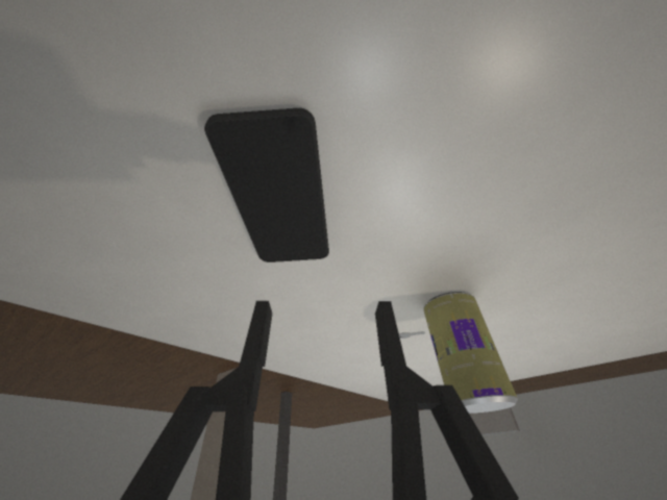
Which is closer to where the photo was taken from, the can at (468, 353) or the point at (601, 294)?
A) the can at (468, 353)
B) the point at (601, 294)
A)
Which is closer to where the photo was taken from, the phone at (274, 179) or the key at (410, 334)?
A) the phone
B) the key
A)
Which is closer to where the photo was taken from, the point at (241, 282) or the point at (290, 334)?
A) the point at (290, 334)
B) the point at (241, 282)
B)
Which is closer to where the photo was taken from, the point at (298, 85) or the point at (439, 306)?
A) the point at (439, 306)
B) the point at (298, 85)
B)
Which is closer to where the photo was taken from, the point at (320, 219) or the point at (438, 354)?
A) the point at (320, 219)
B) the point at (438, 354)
A)
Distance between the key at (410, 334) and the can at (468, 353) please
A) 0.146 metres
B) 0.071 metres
A)
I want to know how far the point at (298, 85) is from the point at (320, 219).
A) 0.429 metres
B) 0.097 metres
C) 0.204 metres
B)
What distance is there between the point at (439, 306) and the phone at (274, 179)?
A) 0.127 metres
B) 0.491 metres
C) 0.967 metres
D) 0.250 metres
D)
